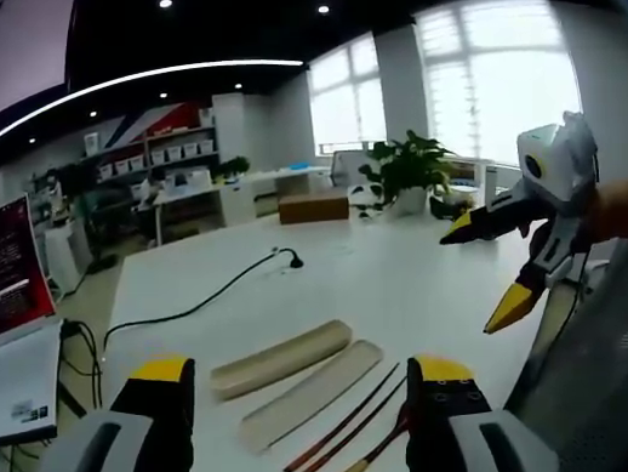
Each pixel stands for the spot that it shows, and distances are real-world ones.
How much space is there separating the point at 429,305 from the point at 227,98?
5.491 m

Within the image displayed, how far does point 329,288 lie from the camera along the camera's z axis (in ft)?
1.882

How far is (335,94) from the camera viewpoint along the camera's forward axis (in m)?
3.538

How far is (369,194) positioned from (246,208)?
2.085 m

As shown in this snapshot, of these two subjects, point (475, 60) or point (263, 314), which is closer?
point (263, 314)

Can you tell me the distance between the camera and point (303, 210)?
3.451 feet

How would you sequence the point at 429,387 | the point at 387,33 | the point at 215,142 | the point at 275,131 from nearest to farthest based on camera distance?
the point at 429,387, the point at 387,33, the point at 215,142, the point at 275,131

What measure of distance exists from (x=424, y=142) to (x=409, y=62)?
198.6 centimetres

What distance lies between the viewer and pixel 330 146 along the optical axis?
3.994 m

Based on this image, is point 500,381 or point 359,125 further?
point 359,125

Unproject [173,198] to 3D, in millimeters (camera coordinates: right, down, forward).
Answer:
(-1629, -450, 2665)

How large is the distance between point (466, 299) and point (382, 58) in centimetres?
304.0

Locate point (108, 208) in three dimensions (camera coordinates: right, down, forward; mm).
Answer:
(-3790, -554, 3620)

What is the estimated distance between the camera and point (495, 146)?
5.940 ft

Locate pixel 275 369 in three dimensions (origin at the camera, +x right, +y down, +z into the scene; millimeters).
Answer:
(-55, 193, 335)

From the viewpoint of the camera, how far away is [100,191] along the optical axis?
3.577 meters

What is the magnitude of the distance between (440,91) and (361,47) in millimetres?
1434

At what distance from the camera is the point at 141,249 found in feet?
10.211

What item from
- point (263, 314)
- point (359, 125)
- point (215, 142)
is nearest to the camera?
point (263, 314)

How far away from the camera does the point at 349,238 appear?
2.803ft

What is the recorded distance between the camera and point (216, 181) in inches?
121.59

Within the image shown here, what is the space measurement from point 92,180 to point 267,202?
308.6cm

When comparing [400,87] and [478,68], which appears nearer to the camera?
[478,68]
